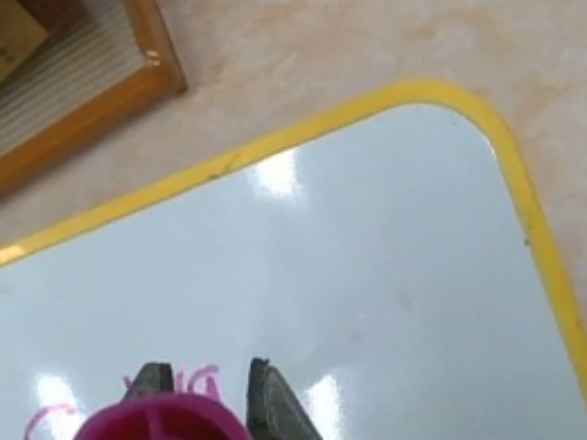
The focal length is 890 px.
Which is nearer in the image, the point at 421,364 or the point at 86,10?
the point at 421,364

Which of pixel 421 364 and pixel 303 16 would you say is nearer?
pixel 421 364

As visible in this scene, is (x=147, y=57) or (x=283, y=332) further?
(x=147, y=57)

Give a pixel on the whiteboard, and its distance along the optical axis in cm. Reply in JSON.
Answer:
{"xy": [380, 280], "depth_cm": 22.8}

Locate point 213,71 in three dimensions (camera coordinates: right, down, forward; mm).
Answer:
(-50, -91, 548)

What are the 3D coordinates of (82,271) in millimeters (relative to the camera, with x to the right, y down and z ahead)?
(-61, 15, 252)

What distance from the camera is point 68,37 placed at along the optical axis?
2.011ft

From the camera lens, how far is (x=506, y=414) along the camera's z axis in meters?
0.22

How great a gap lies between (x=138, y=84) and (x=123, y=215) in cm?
30.1

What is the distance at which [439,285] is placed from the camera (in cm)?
22.3

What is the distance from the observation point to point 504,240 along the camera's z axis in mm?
219

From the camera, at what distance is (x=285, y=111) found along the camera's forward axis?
50.4 centimetres

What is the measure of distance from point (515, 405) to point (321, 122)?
8.6 centimetres

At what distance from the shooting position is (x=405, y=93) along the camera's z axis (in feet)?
0.74

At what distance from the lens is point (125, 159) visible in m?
0.54

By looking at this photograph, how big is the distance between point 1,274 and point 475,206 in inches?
5.48

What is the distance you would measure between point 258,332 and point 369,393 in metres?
0.03

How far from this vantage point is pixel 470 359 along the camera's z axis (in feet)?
0.73
